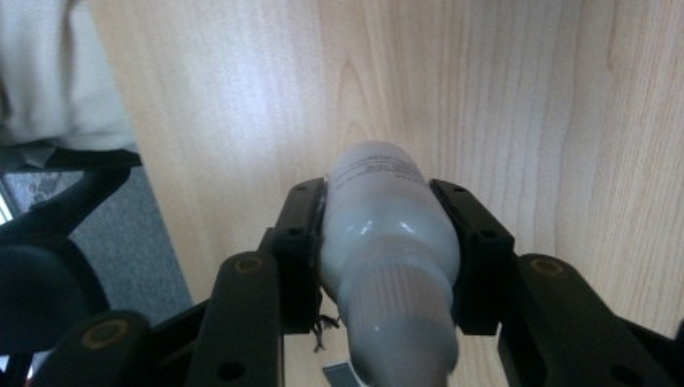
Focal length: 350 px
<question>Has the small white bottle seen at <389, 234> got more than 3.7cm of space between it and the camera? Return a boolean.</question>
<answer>True</answer>
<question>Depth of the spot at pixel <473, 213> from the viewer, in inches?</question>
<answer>3.4in.</answer>
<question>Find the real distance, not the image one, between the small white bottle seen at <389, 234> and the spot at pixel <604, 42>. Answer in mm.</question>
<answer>170mm.</answer>
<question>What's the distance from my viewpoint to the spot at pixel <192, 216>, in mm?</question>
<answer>215mm.</answer>
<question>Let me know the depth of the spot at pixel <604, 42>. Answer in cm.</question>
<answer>16.8cm.</answer>
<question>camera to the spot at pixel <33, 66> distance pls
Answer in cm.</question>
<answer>22.0cm.</answer>
